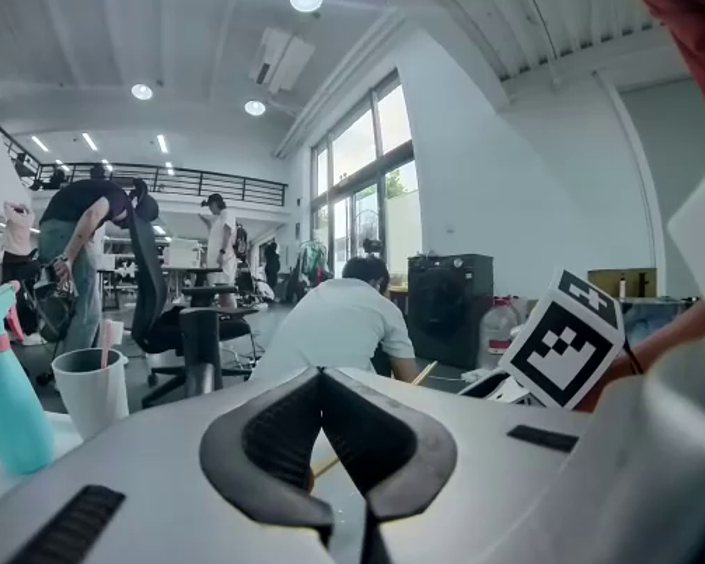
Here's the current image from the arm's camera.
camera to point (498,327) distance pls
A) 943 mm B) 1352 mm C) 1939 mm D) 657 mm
B
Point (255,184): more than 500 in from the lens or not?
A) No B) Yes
A
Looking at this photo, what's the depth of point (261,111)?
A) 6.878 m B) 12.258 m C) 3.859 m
C
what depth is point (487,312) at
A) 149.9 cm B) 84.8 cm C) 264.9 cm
A
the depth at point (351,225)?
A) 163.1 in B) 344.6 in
A
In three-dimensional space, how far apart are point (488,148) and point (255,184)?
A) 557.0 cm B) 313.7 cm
A
